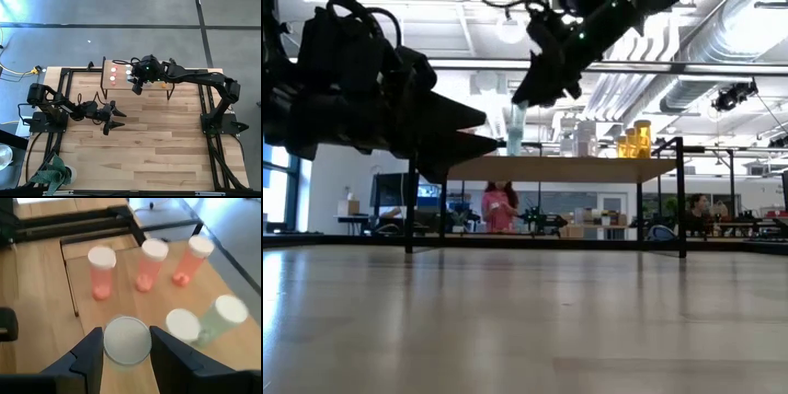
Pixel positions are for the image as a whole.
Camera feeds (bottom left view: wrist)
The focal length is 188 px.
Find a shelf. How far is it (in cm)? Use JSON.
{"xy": [118, 305], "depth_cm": 21.8}
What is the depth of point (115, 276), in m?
0.240
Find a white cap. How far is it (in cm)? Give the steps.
Location: (127, 341)
Opposite edges: (127, 316), (127, 365)
Size in pixels = 365 - 316 = 49 px
Real size ~ 2.6 cm
Distance from the camera = focal length * real size / size in pixels = 188 * 2.6 / 49 = 10.0 cm
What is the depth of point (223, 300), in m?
0.154
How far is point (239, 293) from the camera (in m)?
1.503
